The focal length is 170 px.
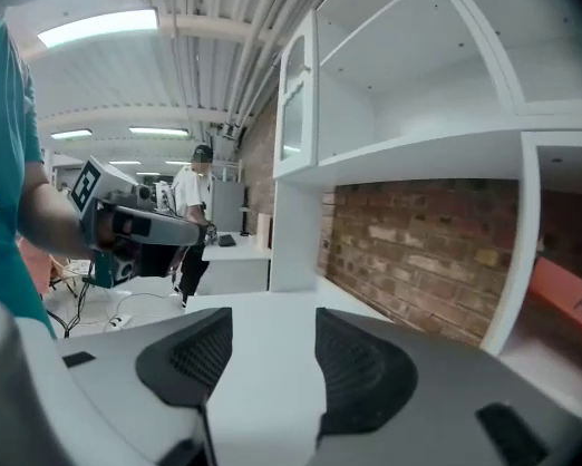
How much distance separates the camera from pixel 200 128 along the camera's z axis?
3.097 m

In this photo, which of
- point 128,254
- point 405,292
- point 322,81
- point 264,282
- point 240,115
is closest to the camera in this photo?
point 128,254

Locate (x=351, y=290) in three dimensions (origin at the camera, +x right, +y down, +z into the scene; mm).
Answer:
(273, 255, 724)

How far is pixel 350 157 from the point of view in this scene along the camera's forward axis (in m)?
0.327

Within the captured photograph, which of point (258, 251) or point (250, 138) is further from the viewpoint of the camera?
point (250, 138)

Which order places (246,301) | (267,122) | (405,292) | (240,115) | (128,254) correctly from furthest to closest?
(240,115)
(267,122)
(246,301)
(405,292)
(128,254)

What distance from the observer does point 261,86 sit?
1515 mm

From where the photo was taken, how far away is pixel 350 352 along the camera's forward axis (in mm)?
67

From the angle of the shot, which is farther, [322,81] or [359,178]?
[359,178]

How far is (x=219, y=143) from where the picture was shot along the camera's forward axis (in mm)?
3436

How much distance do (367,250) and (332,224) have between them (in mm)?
240

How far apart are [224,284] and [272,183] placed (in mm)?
1052

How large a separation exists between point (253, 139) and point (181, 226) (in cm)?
276.8

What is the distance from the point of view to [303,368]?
1.260ft

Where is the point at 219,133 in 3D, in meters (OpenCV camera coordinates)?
(-1.576, -2.253, 3.240)

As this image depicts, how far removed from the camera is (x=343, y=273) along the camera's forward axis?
2.533 feet

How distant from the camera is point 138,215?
13.7cm

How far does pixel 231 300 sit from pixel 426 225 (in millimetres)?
751

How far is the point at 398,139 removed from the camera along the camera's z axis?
230 millimetres

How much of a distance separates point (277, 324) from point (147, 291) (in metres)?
2.061

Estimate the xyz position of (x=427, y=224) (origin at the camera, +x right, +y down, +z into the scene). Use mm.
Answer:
(412, -23, 443)

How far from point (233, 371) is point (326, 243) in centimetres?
70.7

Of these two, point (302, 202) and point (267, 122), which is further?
point (267, 122)
